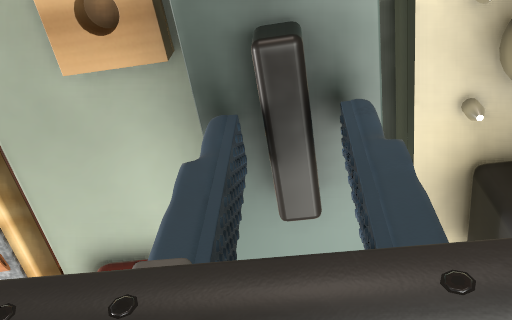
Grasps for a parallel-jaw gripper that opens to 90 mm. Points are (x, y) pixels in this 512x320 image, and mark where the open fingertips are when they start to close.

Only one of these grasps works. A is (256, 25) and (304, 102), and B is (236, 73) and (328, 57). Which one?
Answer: B

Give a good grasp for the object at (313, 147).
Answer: [[235, 126], [344, 112]]

